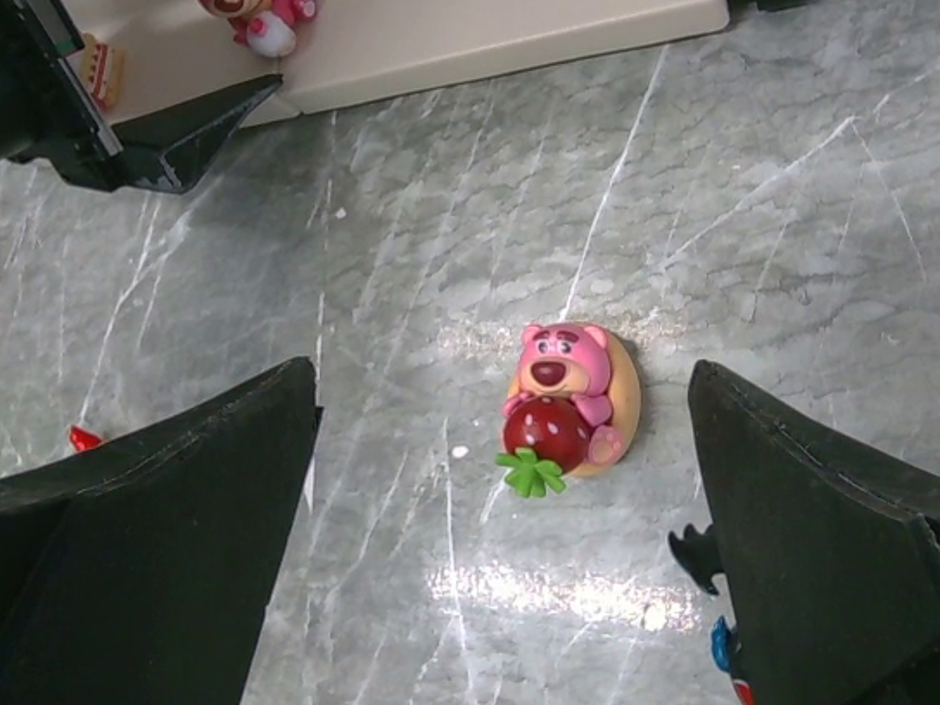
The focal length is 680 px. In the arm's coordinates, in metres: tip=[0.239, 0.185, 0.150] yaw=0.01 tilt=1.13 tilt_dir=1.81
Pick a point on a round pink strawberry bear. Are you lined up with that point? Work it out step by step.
Round pink strawberry bear: at (565, 410)
Going straight down, the gripper lands at: (668, 401)
Gap right in the picture ~ -0.025 m
Gap up in the picture ~ -0.004 m
Picture right, in the arm's axes = (cos(yaw), sin(yaw)) = (cos(0.01), sin(0.01)) = (1.000, 0.010)
Picture up, in the arm's axes = (-sin(yaw), cos(yaw)) = (-0.010, 1.000)
Move = gap right * picture right + gap up * picture up = -0.025 * (1.000, 0.010) + (-0.004) * (-0.010, 1.000) = (-0.025, -0.004) m
New position = tip + move = (0.239, 0.185) + (-0.025, -0.004) = (0.214, 0.181) m
Length of the move = sqrt((-0.025)**2 + (-0.004)**2) = 0.025 m
Lined up (within 0.02 m)? 0.025 >= 0.02, so no
